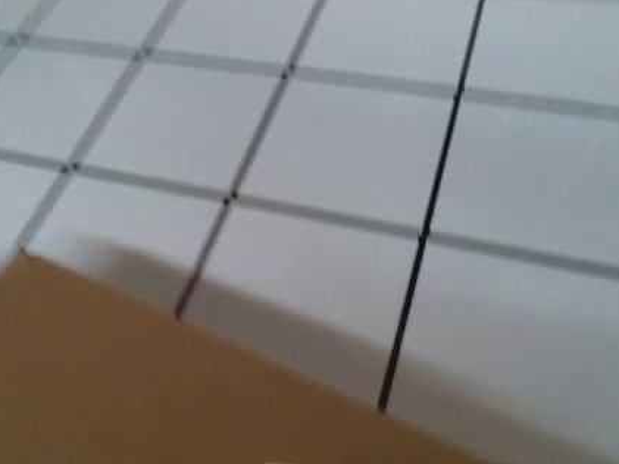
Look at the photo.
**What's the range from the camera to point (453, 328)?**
Approximately 254 millimeters

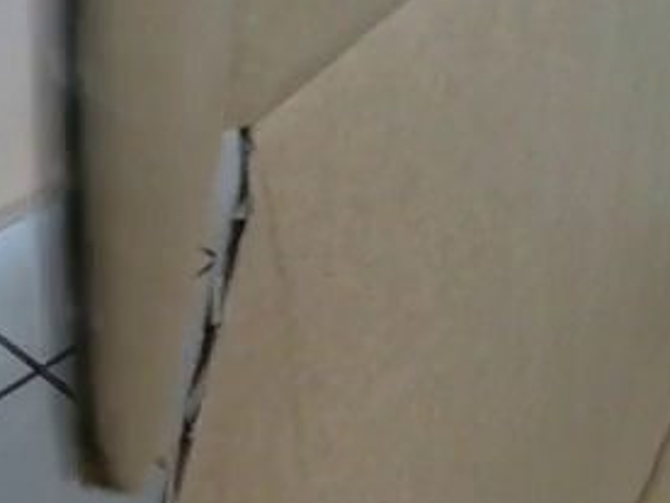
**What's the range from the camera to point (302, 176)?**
Approximately 85 millimeters

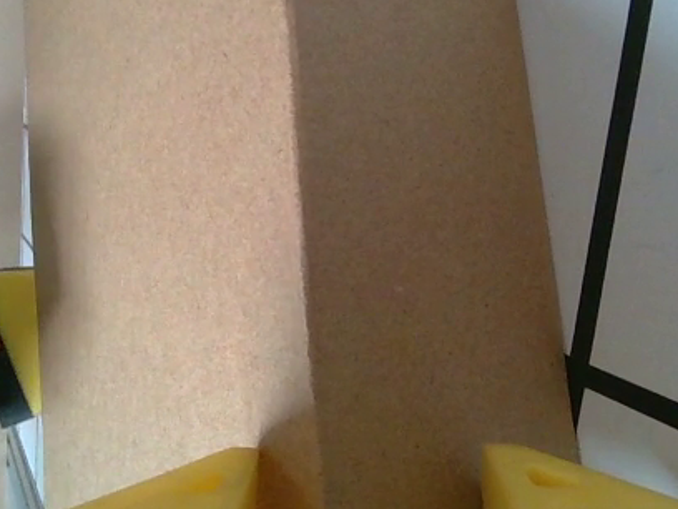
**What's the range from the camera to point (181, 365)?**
Approximately 114 millimeters

